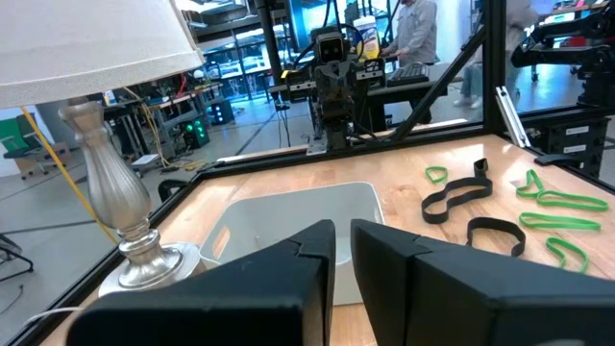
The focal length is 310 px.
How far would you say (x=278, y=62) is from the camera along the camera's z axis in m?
1.35

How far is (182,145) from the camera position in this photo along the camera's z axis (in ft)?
13.65

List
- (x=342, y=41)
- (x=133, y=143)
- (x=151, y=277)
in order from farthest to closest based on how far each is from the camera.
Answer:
1. (x=133, y=143)
2. (x=342, y=41)
3. (x=151, y=277)

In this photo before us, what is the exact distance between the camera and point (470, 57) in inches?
26.02

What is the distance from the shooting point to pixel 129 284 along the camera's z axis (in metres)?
0.36

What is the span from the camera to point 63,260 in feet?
7.53

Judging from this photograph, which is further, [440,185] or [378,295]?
[440,185]

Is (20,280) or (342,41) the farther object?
(20,280)

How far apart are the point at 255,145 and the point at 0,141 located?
378.2cm

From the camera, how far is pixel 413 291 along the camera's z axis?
60mm

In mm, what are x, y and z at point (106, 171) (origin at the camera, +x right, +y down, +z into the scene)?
(-222, -5, 336)

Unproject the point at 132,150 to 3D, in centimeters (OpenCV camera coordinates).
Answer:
(-231.6, -33.7, 402.4)

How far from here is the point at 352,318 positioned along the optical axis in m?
0.31

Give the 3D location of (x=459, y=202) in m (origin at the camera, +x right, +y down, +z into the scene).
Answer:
(0.223, 0.039, 0.462)

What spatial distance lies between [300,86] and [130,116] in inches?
158.45

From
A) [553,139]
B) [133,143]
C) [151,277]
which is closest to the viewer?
[151,277]

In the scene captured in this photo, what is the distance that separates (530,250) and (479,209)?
104mm

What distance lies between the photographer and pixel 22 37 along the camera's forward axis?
20.7 centimetres

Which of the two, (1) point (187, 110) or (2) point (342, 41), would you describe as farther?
(1) point (187, 110)

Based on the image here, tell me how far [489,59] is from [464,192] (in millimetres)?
354

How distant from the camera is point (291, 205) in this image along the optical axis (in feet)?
1.33

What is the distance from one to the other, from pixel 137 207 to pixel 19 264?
9.574ft

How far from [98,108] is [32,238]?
341.8 centimetres
